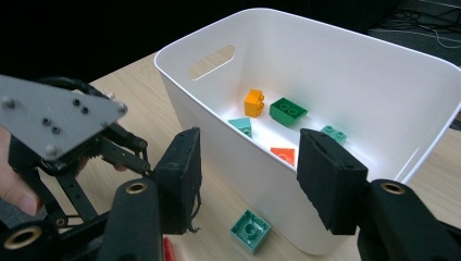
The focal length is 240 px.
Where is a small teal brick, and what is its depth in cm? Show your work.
Location: (250, 231)
Edges: (240, 244), (261, 219)
Size in pixels = √((261 - 240)² + (244 - 219)²) = 33 px
True size ≈ 3.4 cm
Depth = focal length · true size / size in pixels = 240 · 3.4 / 33 = 24.7 cm
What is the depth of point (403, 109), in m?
0.245
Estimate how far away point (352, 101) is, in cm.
29.4
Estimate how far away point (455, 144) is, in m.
0.317
